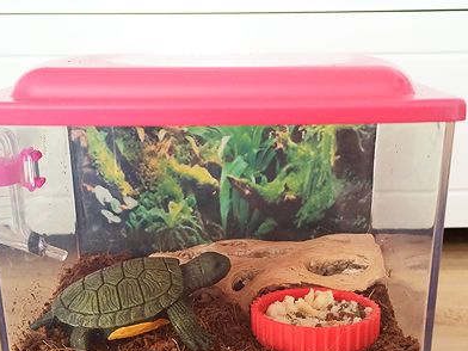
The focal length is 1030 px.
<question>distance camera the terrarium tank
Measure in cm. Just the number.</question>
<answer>26.6</answer>
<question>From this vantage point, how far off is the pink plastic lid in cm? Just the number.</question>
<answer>23.4</answer>
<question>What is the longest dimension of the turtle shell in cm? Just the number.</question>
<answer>3.3</answer>
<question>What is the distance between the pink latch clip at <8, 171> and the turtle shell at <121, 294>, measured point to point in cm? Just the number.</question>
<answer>4.0</answer>
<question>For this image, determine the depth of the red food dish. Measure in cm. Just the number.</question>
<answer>24.9</answer>
